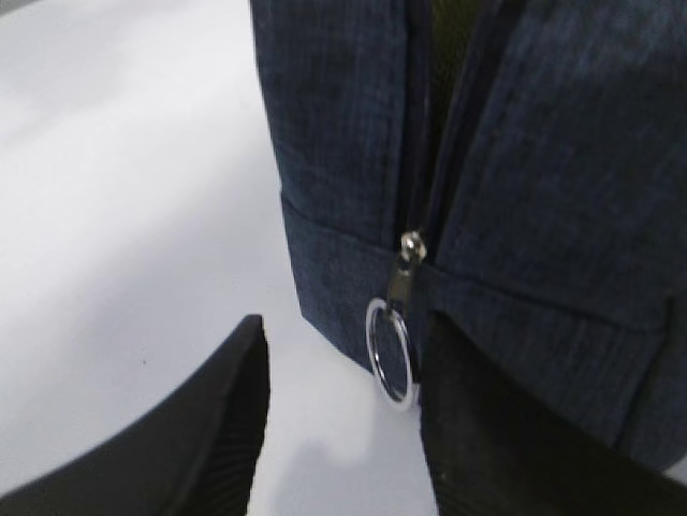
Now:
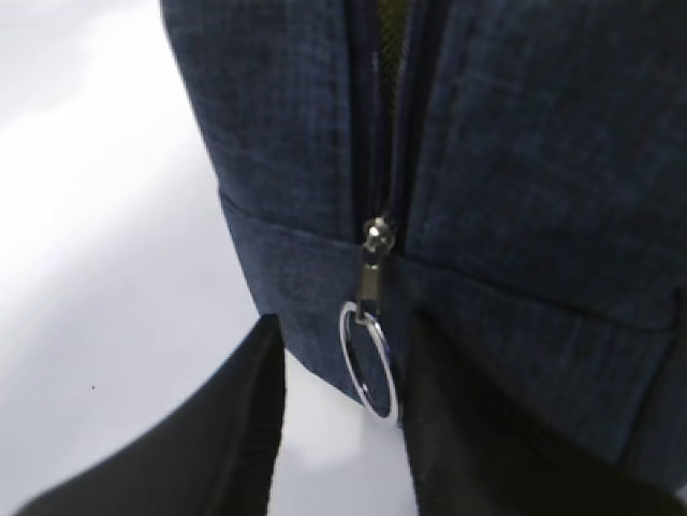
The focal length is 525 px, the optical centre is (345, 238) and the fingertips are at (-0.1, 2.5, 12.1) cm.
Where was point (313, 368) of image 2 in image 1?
[346, 351]
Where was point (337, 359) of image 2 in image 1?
[365, 347]
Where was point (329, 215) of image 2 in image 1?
[373, 224]
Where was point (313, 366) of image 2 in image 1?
[346, 349]
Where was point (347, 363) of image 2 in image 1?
[370, 354]
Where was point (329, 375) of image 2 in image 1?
[358, 358]
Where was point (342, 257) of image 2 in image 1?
[380, 261]
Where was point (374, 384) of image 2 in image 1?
[392, 373]
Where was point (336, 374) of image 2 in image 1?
[364, 359]
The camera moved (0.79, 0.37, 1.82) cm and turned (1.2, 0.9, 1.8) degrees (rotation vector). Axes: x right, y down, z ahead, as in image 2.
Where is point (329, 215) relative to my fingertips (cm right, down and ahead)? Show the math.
In image 1: (373, 224)
Lens distortion: small
Corrected for the turn = (373, 224) rotated by (-1.2, -0.9, -1.8) degrees = (364, 234)
Disparity in x = 364 - 329 = 35 px
Pixels from centre = 364 - 345 = 19 px
Depth = (focal length * move right - pixels from centre * move ahead) / disparity = (525 * 0.79 - 19 * 1.82) / 35 = (414.75 - 34.58) / 35 = 380.17 / 35 = 10.9 cm
Right of the camera = (x - centre x) * depth / focal length = (329 - 345) * 10.9 / 525 = -0.3 cm
Down from the camera = (y - centre y) * depth / focal length = (215 - 238) * 10.9 / 525 = -0.5 cm
Offset = (right, down, depth) - fingertips = (-0.3, -0.5, 10.9) - (-0.1, 2.5, 12.1) = (-0.2, -3.0, -1.2) cm
Between the fingers? no
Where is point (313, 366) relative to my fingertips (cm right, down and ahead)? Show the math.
In image 1: (346, 349)
Lens distortion: small
Corrected for the turn = (346, 349) rotated by (-1.2, -0.9, -1.8) degrees = (341, 361)
Disparity in x = 341 - 313 = 28 px
Pixels from centre = 341 - 345 = -4 px
Depth = (focal length * move right - pixels from centre * move ahead) / disparity = (525 * 0.79 - (-4) * 1.82) / 28 = (414.75 - (-7.28)) / 28 = 422.03 / 28 = 15.1 cm
Right of the camera = (x - centre x) * depth / focal length = (313 - 345) * 15.1 / 525 = -0.9 cm
Down from the camera = (y - centre y) * depth / focal length = (366 - 238) * 15.1 / 525 = 3.7 cm
Offset = (right, down, depth) - fingertips = (-0.9, 3.7, 15.1) - (-0.1, 2.5, 12.1) = (-0.8, 1.2, 3.0) cm
Between the fingers? no
